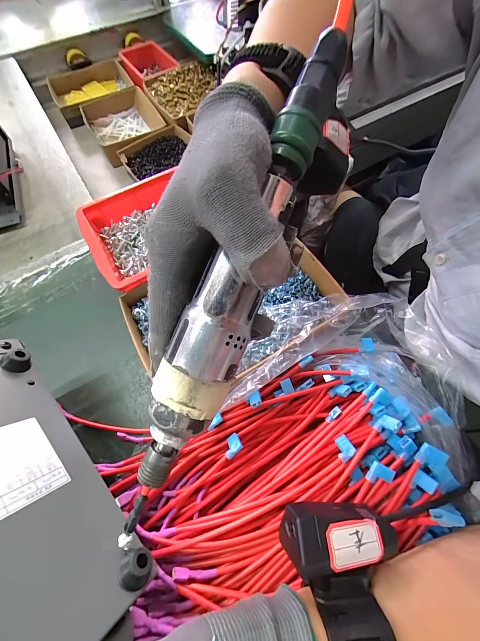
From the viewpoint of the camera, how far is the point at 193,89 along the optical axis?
0.588 meters

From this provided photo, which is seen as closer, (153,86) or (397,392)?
(397,392)

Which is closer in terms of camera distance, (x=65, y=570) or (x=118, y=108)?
(x=65, y=570)

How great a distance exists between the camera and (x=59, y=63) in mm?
595

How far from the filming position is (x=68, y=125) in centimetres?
59.7

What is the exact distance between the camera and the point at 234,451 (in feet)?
0.738

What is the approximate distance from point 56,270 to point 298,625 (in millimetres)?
406

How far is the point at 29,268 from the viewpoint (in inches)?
14.14

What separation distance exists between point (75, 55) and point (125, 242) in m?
0.610

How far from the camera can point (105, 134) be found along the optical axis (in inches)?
22.79

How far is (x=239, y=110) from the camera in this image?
13.5 cm

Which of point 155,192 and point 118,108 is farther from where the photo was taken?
point 118,108

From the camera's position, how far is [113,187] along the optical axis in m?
0.528

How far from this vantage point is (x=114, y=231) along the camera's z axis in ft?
1.143

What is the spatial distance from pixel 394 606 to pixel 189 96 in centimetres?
78.7

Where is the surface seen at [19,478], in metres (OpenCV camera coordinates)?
(-0.129, 0.092, 0.161)

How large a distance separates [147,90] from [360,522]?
2.513 ft

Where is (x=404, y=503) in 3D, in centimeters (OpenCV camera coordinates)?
(12.5, 13.9, 20.9)

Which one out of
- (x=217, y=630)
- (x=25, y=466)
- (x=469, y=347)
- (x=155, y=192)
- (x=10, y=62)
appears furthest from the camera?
(x=10, y=62)

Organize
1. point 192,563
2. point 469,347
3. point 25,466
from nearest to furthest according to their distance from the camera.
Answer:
point 25,466 → point 192,563 → point 469,347

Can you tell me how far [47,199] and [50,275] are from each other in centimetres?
15.2

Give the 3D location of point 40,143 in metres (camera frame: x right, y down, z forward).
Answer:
(-0.336, -0.298, 0.467)

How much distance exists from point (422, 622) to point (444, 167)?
327mm
